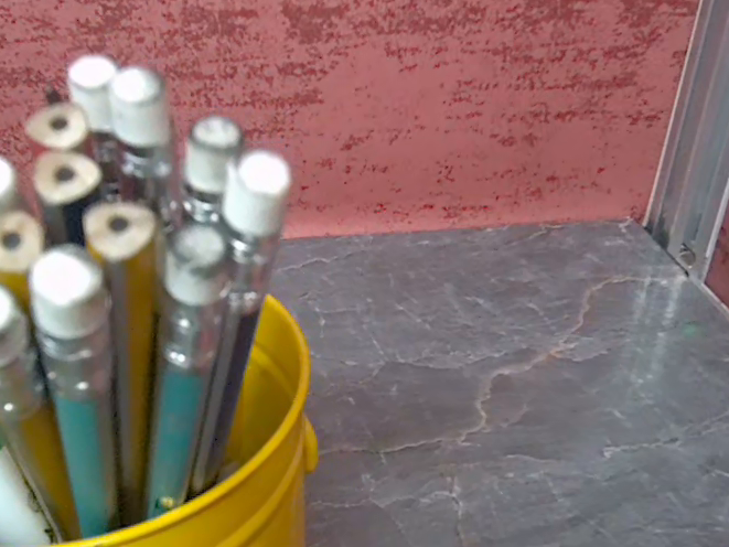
**Question:** Pick the farther one: the point at <257, 57> or the point at <173, 287>.
**Answer:** point at <257, 57>

**Question:** delta depth the point at <448, 145> vs the point at <321, 310>? [cm] Number only.
**Answer:** 9.7

**Question:** Along the viewing direction, how far away is the point at <610, 303>? [cm] Number only.
**Answer:** 40.5

